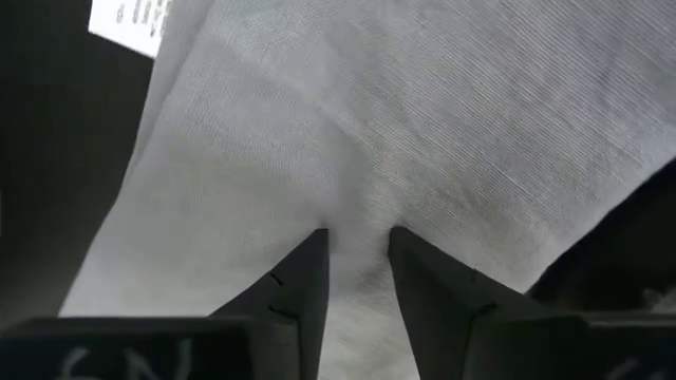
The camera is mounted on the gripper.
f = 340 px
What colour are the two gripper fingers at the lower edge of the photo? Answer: Black or very dark grey
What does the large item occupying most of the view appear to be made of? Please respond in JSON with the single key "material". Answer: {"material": "fabric"}
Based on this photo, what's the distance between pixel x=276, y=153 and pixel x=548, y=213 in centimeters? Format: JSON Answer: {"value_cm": 7.8}
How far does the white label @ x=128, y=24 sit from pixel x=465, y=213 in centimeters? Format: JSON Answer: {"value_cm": 10.3}
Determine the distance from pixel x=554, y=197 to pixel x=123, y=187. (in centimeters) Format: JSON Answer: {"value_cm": 12.6}
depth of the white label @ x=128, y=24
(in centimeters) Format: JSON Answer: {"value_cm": 8.6}
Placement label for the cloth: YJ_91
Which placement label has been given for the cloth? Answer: The placement label given for the cloth is YJ_91.
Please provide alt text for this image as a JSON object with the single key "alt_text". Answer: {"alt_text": "Close view from a gripper camera of two dark fingers above a pale grey cloth, with a printed white tag at the upper left."}
